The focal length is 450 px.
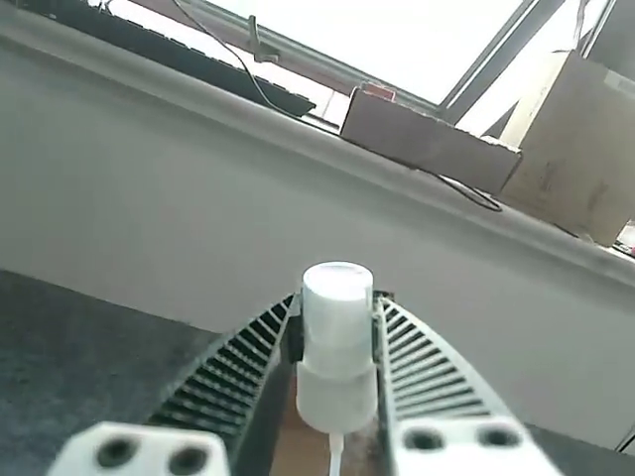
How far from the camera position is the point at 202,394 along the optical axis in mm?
92

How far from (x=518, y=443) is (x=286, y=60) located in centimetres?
69.8

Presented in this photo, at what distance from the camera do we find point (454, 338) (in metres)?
0.57

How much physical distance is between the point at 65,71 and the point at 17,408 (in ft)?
0.97

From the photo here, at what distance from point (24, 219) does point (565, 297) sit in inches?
24.84

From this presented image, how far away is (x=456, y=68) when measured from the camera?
2.263 ft

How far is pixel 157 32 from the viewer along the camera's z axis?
0.39m

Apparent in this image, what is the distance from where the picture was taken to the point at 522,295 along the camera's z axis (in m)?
0.55

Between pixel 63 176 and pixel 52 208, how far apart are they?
4.0 cm

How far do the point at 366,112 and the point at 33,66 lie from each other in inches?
12.33

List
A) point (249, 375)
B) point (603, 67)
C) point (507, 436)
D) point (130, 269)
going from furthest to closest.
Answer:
point (130, 269) > point (603, 67) > point (249, 375) > point (507, 436)

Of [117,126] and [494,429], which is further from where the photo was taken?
[117,126]

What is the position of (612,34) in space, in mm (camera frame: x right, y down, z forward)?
(333, -231, 503)

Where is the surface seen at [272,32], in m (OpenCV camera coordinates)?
(-0.068, -0.315, 0.686)

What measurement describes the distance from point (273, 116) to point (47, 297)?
12.20 inches

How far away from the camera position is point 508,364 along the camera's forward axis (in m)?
0.59

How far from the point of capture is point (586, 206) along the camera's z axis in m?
0.48

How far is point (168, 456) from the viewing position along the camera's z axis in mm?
71

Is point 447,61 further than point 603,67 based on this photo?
Yes

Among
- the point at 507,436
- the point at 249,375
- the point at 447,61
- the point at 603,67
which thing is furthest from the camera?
the point at 447,61

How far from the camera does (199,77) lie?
40.0 centimetres

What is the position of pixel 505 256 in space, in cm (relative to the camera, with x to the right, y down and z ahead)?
(22.3, 2.1, 53.1)
